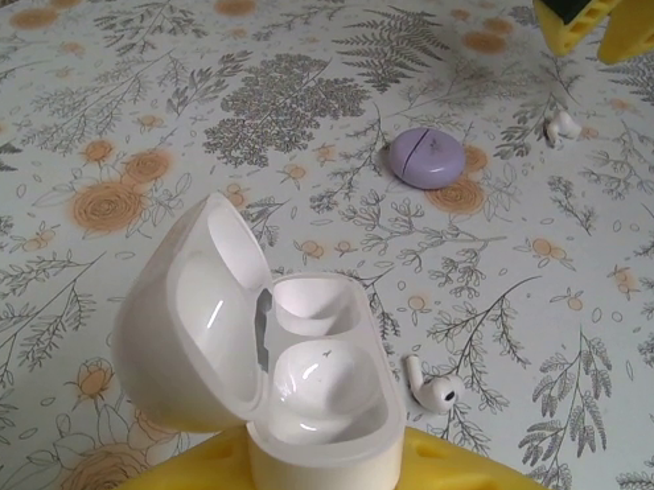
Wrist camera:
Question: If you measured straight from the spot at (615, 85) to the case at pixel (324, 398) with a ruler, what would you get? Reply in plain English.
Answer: approx 18.7 in

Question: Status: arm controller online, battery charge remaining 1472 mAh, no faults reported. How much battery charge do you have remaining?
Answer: I have 1472 mAh of battery charge remaining.

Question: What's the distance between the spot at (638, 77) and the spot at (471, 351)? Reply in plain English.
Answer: My estimate is 13.6 in.

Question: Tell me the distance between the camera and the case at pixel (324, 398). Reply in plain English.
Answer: Depth: 2.8 in.

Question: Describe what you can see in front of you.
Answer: I see an open white earbud case close to me, with its two slots empty, on a surface covered in a floral and leaf pattern. A white earbud lies to its right, a small rounded purple object sits farther back, and another small white item that looks like an earbud is near the upper right. Yellow gripper parts show at the bottom and top right edges.

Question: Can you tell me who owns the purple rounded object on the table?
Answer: I can't tell who owns it just from looking at it.

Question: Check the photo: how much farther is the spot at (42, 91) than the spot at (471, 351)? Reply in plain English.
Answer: 5.1 in behind.

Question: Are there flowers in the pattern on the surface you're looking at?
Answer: Yes, there are orange flowers.

